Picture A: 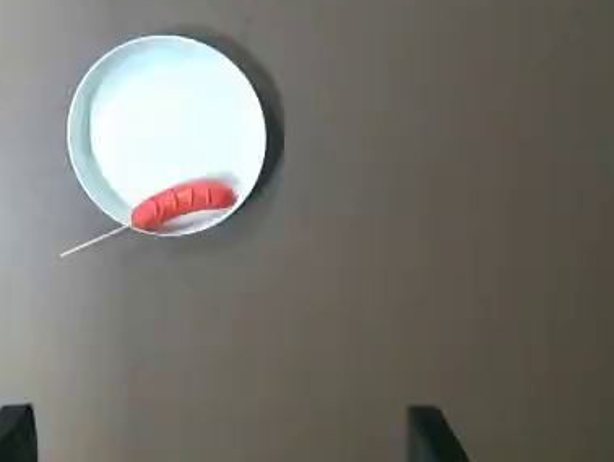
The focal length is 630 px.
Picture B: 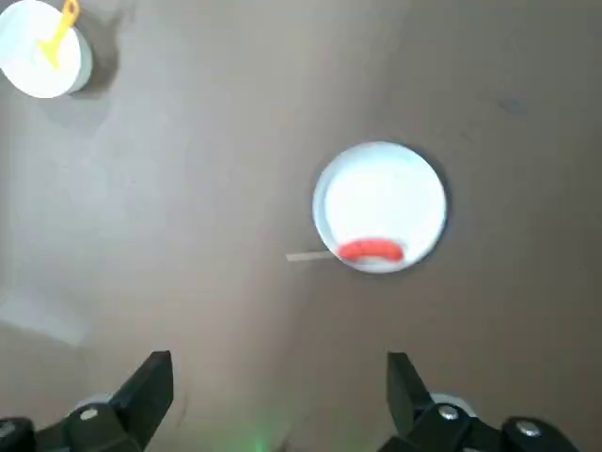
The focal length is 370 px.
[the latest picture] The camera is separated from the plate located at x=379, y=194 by 53 cm.
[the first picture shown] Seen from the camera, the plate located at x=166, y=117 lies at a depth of 58 cm.
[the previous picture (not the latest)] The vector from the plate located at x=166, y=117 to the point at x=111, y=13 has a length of 11 cm.
